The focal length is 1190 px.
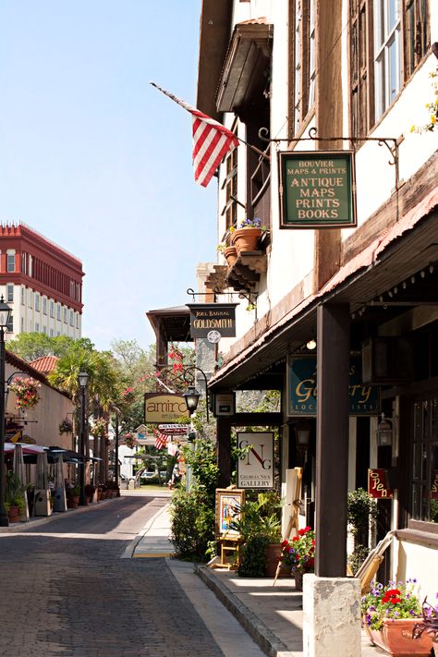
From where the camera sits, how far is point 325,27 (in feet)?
39.7

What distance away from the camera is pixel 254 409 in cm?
2722

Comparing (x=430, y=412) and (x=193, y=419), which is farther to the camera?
(x=193, y=419)

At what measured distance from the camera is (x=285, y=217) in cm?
940

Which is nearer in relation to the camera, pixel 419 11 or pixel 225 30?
pixel 419 11

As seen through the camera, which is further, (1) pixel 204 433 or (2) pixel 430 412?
(1) pixel 204 433

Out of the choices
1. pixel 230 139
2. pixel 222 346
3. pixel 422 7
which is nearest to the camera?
pixel 422 7

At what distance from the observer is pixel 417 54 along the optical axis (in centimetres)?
902

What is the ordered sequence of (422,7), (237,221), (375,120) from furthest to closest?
(237,221) → (375,120) → (422,7)

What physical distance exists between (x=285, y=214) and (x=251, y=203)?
10.7m

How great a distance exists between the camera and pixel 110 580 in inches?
747

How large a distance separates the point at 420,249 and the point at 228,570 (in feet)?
42.0

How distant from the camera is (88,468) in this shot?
74.2m

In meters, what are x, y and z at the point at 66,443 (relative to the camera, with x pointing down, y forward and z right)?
(6.91, 71.62, -9.23)

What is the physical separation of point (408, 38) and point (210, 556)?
1446cm

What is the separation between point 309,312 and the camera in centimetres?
1069

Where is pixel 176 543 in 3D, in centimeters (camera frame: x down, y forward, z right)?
(420, 2314, -84)

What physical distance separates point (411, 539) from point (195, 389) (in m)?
15.7

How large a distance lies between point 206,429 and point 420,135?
17.1 meters

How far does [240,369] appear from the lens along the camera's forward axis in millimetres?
16828

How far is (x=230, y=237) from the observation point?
64.0 ft

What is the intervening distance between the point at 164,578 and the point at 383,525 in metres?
6.88

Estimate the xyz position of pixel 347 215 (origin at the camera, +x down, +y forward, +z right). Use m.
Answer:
(-0.89, 9.40, 1.02)
